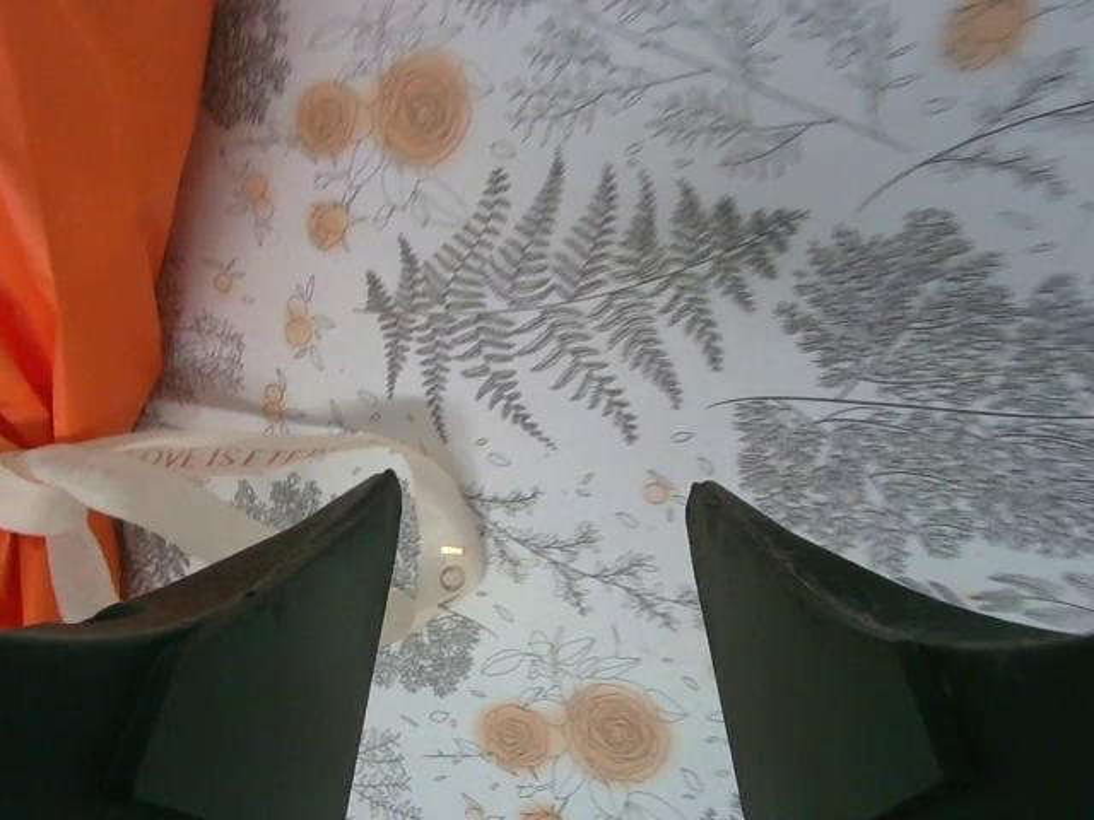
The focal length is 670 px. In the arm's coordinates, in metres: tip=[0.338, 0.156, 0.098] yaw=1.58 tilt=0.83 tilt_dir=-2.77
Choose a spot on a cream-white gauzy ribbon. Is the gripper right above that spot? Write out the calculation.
Cream-white gauzy ribbon: at (139, 477)
Spot straight below the gripper: (638, 438)
Error right in the image ≈ -0.170 m
Error up in the image ≈ -0.016 m
Image right, in the arm's axes = (cos(yaw), sin(yaw)) = (cos(1.58), sin(1.58)) = (-0.009, 1.000)
Image up, in the arm's axes = (-sin(yaw), cos(yaw)) = (-1.000, -0.009)
Move = error right × image right + error up × image up = -0.170 × (-0.009, 1.000) + (-0.016) × (-1.000, -0.009) = (0.018, -0.170) m
Target = tip + move = (0.338, 0.156) + (0.018, -0.170) = (0.356, -0.014) m
Distance to move = √(0.018² + (-0.170)²) = 0.171 m
Lined up (within 0.02 m)? 0.171 ≥ 0.02, so no
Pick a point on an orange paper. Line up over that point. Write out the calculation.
Orange paper: at (99, 76)
Spot straight below the gripper: (638, 438)
Error right in the image ≈ -0.159 m
Error up in the image ≈ 0.116 m
Image right, in the arm's axes = (cos(yaw), sin(yaw)) = (cos(1.58), sin(1.58)) = (-0.009, 1.000)
Image up, in the arm's axes = (-sin(yaw), cos(yaw)) = (-1.000, -0.009)
Move = error right × image right + error up × image up = -0.159 × (-0.009, 1.000) + 0.116 × (-1.000, -0.009) = (-0.115, -0.160) m
Target = tip + move = (0.338, 0.156) + (-0.115, -0.160) = (0.223, -0.004) m
Distance to move = √((-0.115)² + (-0.160)²) = 0.197 m
Already lined up (within 0.02 m)? 0.197 ≥ 0.02, so no
